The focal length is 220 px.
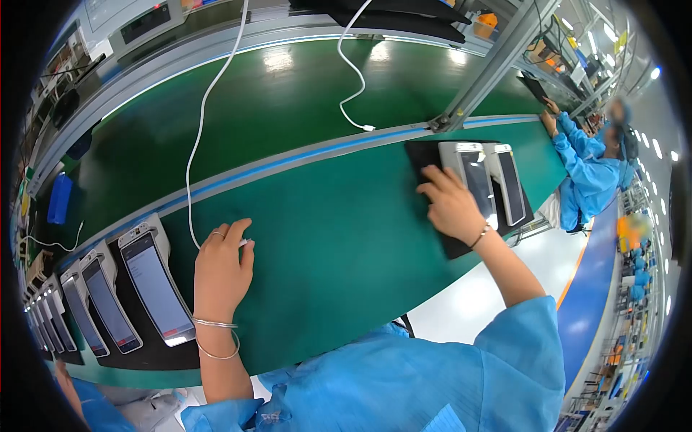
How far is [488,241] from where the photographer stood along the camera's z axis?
28.5cm

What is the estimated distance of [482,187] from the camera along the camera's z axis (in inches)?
15.00

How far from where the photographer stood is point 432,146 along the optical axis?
0.430 meters

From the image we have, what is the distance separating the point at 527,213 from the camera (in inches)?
17.15

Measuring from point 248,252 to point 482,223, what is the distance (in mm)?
341

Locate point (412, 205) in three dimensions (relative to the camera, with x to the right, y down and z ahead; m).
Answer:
(0.112, -0.008, 0.380)

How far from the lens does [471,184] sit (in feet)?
1.230

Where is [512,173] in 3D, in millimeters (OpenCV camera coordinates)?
(385, -87, 415)

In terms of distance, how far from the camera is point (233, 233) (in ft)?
0.796

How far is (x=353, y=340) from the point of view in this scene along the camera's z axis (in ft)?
0.981

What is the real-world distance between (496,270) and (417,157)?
10.26 inches

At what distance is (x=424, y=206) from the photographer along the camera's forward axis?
388mm

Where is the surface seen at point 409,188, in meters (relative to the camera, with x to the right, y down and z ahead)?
(0.108, -0.040, 0.389)

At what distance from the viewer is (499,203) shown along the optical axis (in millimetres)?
409
